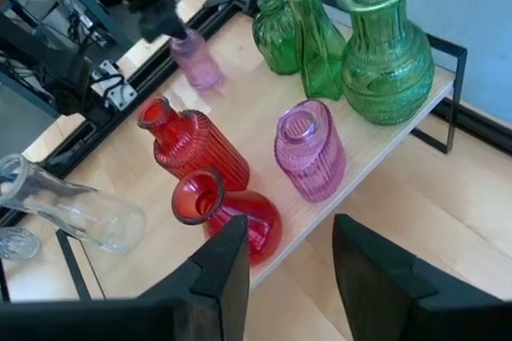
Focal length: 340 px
Q: Suppose this photo were printed on window glass so it reads correctly from indoors. Seen from outdoors, is the wide round lip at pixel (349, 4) to the right or left of the red vase at pixel (205, 204)?
Options: right | left
A: left
Q: If the image is rotated 180 degrees, which side of the wide round lip does the red vase at pixel (205, 204) end up on: left or right?
Options: left | right
A: right
Q: With image rows numbered from the top starting at zero, is the row number of the wide round lip smaller than that of the red vase at pixel (205, 204)?
Options: yes | no
A: yes
